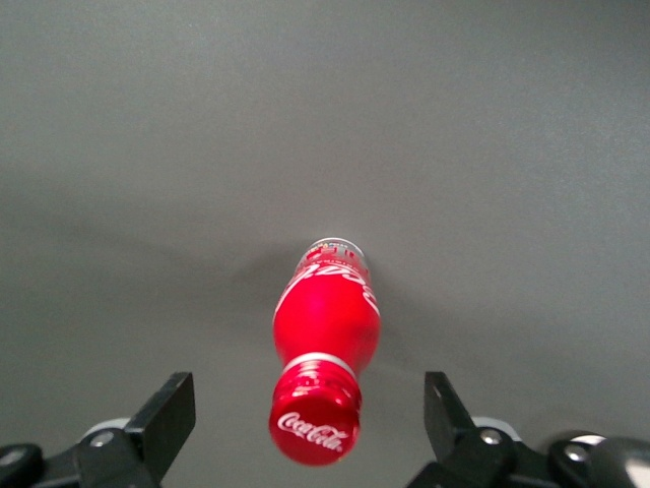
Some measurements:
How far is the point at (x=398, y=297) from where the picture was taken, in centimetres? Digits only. 29.6
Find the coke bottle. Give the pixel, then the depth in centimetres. (x=323, y=347), 15.7 centimeters
